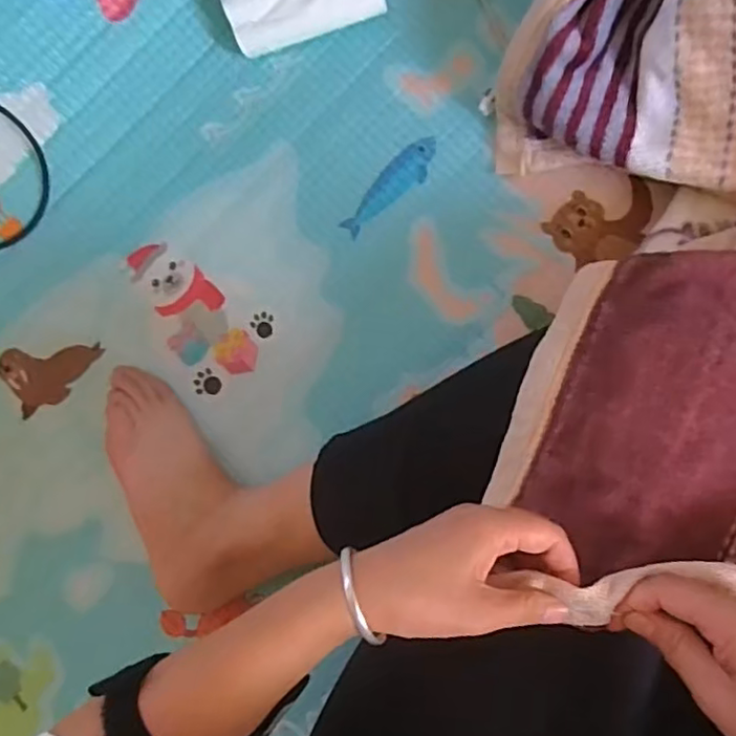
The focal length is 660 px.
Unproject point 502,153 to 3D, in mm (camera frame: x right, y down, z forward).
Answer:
(116, -179, 574)

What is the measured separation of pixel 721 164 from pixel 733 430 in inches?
8.08

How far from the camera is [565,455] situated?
39.2 centimetres

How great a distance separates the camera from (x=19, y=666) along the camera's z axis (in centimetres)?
62.1

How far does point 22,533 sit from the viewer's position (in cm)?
61.5

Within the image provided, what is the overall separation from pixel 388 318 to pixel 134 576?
0.323m

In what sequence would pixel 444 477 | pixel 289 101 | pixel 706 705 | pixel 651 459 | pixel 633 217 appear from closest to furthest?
1. pixel 706 705
2. pixel 651 459
3. pixel 444 477
4. pixel 633 217
5. pixel 289 101

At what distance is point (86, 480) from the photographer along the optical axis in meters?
0.618

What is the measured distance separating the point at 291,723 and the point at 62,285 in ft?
1.507

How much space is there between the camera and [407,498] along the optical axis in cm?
47.5

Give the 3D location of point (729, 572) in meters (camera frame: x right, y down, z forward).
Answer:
(0.191, 0.108, 0.322)

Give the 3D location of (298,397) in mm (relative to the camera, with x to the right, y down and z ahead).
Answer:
(-59, 28, 587)

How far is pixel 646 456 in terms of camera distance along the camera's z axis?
37.3 centimetres

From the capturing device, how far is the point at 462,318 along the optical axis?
570 mm

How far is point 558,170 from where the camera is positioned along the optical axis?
0.565m

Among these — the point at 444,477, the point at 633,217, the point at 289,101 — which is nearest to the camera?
the point at 444,477

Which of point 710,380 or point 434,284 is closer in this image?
point 710,380

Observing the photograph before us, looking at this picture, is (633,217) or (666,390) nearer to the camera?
(666,390)

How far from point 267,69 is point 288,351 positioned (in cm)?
26.0

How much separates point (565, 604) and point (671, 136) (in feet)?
1.188

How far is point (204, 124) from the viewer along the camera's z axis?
2.157 ft

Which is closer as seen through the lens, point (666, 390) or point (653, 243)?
point (666, 390)

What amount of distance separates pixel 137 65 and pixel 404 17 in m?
0.245
